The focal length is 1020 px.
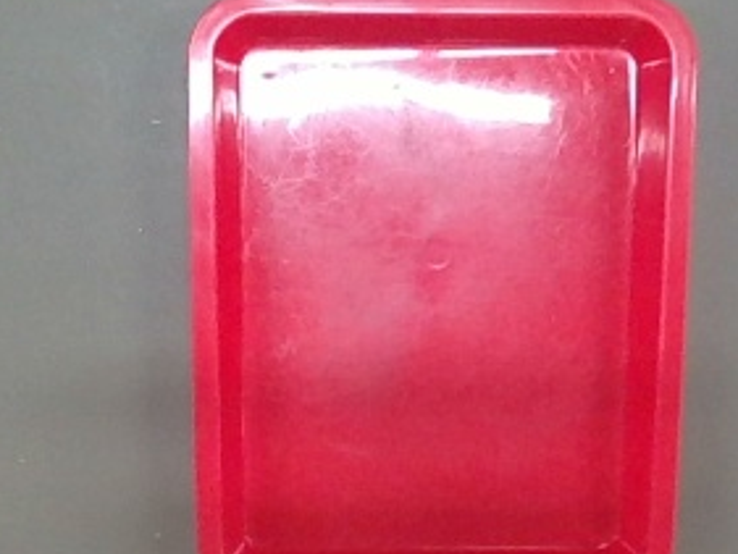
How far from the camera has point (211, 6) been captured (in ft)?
1.75

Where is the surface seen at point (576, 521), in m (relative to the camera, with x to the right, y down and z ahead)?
(0.120, 0.143, 0.584)

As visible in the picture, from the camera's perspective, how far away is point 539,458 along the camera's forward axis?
0.58 meters

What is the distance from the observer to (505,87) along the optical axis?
0.56 metres

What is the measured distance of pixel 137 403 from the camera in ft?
1.90

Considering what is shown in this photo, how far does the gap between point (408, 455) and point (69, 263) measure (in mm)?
221

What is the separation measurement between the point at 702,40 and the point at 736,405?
20.6cm

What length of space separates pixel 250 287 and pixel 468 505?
17.7 cm

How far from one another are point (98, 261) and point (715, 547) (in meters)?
0.39

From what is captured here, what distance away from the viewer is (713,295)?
577 mm

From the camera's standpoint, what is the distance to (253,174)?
0.57m

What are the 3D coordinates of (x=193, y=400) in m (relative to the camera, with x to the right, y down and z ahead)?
(-0.101, 0.071, 0.578)

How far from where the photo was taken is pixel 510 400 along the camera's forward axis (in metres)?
0.58

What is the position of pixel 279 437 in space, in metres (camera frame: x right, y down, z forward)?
(-0.051, 0.092, 0.578)

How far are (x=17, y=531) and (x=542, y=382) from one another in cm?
31.8

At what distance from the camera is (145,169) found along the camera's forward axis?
56.8cm

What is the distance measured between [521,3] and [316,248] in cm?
16.8

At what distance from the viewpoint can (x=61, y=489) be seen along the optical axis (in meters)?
0.58
